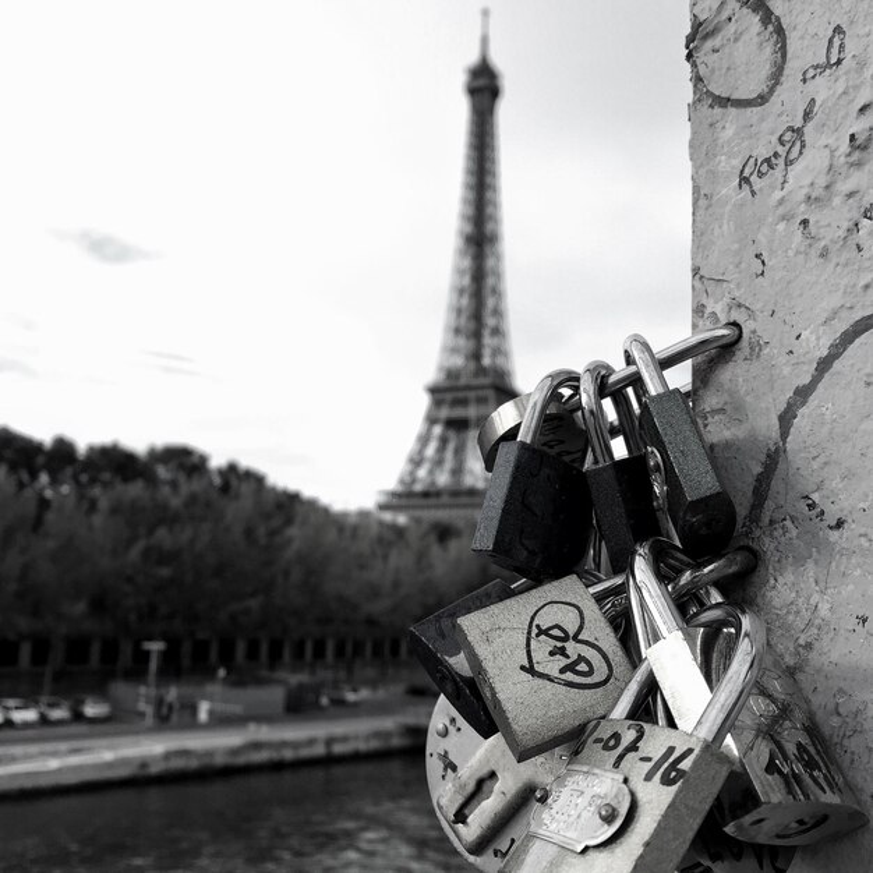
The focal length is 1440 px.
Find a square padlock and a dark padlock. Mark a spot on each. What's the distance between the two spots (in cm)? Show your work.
Square padlock: at (544, 664), depth ≈ 37.5 cm
Dark padlock: at (681, 459), depth ≈ 38.9 cm
Offset in the image plane ≈ 6.5 cm
Depth offset = 38.9 − 37.5 = 1.4 cm
Straight-line distance = √(offset in the image plane² + depth offset²) = √(6.5² + 1.4²) = 6.6 cm
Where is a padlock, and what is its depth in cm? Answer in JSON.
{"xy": [760, 732], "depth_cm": 35.8}
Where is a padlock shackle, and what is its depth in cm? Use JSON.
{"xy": [735, 670], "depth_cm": 34.9}
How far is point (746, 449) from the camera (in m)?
0.421
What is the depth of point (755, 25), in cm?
44.6
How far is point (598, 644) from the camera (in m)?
0.382
